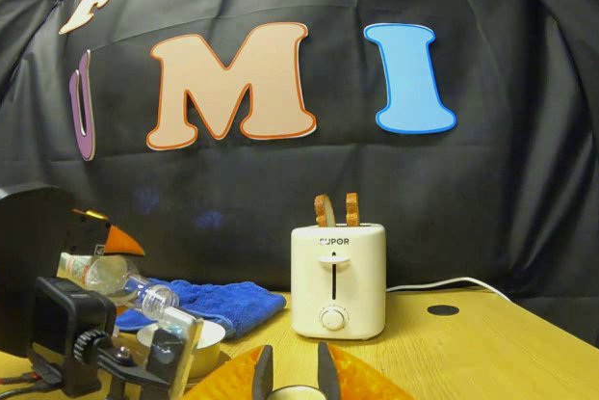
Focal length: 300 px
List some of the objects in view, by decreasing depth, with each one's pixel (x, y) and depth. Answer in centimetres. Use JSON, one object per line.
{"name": "purple letter U", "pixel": [83, 118], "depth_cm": 63.0}
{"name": "orange letter M", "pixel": [266, 66], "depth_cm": 56.9}
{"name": "blue letter I", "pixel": [414, 105], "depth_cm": 54.5}
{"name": "blue towel", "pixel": [240, 307], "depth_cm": 41.8}
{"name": "white toaster", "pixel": [338, 274], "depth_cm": 37.0}
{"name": "white bowl", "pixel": [205, 359], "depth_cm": 25.1}

